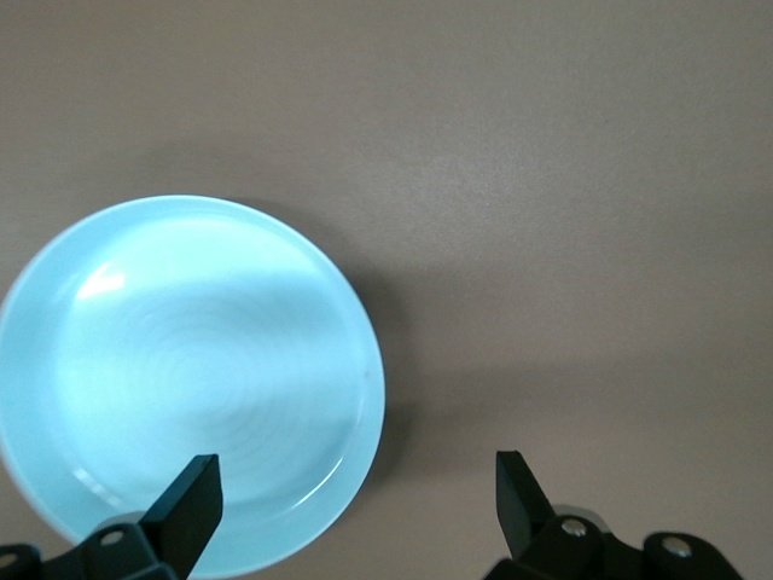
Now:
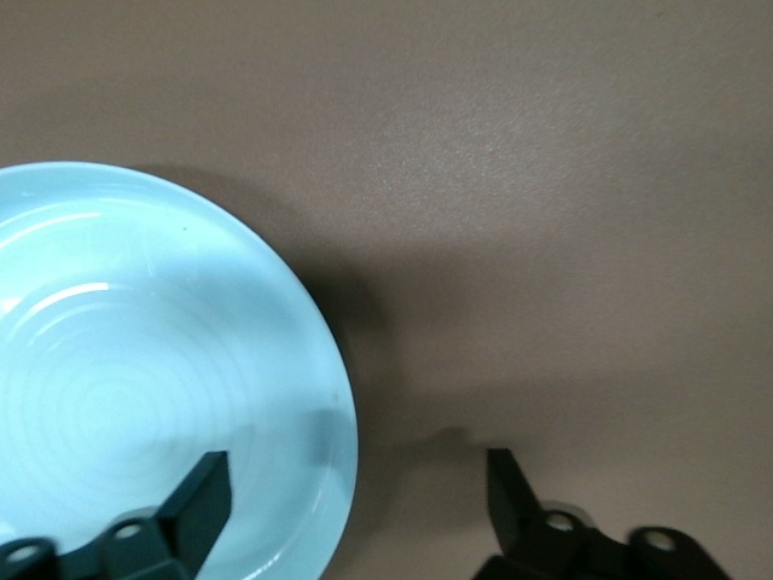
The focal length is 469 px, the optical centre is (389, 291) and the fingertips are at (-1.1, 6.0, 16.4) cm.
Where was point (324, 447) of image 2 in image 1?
[354, 413]
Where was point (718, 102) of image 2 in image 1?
[644, 182]
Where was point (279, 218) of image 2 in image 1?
[334, 241]
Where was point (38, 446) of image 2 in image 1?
[138, 402]
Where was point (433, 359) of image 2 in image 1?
[439, 349]
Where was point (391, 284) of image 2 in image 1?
[412, 295]
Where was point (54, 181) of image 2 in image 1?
[175, 207]
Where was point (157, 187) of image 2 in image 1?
[249, 215]
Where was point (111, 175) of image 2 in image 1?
[217, 205]
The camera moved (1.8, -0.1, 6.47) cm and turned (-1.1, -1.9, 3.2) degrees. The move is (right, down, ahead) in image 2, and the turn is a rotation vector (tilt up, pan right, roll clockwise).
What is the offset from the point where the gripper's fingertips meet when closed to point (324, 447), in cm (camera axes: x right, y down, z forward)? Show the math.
Same point in image 1: (354, 413)
Lens distortion: small
With the camera's turn undone = (354, 413) rotated by (1.1, 1.9, -3.2) degrees = (376, 405)
Shift in x = 376 - 324 = 52 px
Pixels from centre = 376 - 389 = -13 px
Depth = (focal length · move right - pixels from centre · move ahead) / shift = (469 · 1.8 - (-13) · 6.47) / 52 = (844.2 - (-84.11)) / 52 = 928.31 / 52 = 17.9 cm
Right of the camera = (x - centre x) · depth / focal length = (324 - 389) · 17.9 / 469 = -2.5 cm
Down from the camera = (y - centre y) · depth / focal length = (447 - 291) · 17.9 / 469 = 6.0 cm
From the fingertips = (right, down, depth) - fingertips = (-2.5, 6.0, 17.9) - (-1.1, 6.0, 16.4) = (-1.4, 0.0, 1.5) cm
Would the fingertips close on that exact spot? maybe
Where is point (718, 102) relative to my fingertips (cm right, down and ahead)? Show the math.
Same point in image 1: (644, 182)
Lens distortion: small
With the camera's turn undone = (644, 182) rotated by (1.1, 1.9, -3.2) degrees = (659, 155)
Shift in x = 659 - 718 = -59 px
Pixels from centre = 659 - 389 = 270 px
Depth = (focal length · move right - pixels from centre · move ahead) / shift = (469 · 1.8 - 270 · 6.47) / (-59) = (844.2 - 1746.9) / (-59) = -902.7 / (-59) = 15.3 cm
Right of the camera = (x - centre x) · depth / focal length = (718 - 389) · 15.3 / 469 = 10.7 cm
Down from the camera = (y - centre y) · depth / focal length = (102 - 291) · 15.3 / 469 = -6.2 cm
From the fingertips = (right, down, depth) - fingertips = (10.7, -6.2, 15.3) - (-1.1, 6.0, 16.4) = (11.8, -12.2, -1.1) cm
Would the fingertips close on that exact spot? no
